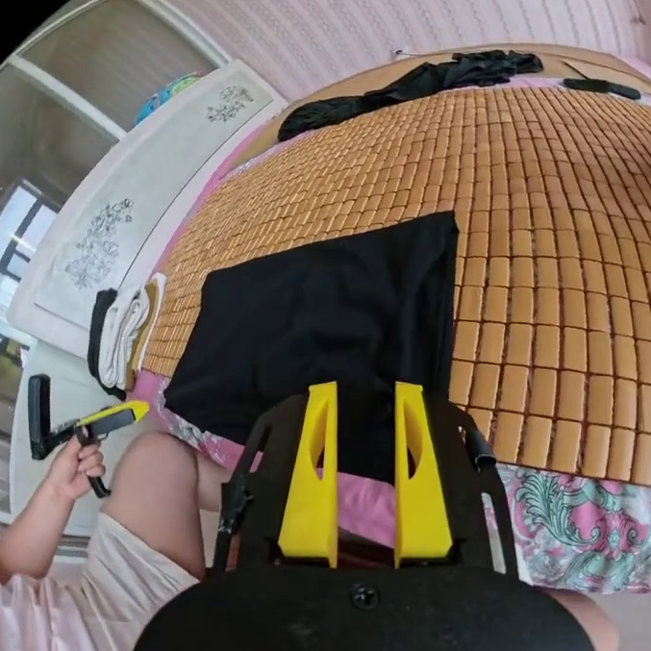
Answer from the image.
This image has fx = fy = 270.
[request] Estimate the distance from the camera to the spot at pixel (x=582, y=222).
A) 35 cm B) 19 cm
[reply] B
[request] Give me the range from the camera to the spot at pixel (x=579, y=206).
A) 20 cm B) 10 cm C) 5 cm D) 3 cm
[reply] A
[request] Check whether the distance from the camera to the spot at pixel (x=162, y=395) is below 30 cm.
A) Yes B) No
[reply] B
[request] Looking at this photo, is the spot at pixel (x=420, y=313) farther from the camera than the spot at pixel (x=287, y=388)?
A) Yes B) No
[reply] B
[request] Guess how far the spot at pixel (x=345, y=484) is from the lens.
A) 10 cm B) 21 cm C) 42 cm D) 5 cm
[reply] B
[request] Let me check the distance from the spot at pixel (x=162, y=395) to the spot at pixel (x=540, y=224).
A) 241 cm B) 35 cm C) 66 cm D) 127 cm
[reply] C
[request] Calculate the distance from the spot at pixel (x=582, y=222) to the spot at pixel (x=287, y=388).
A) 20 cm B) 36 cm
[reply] B
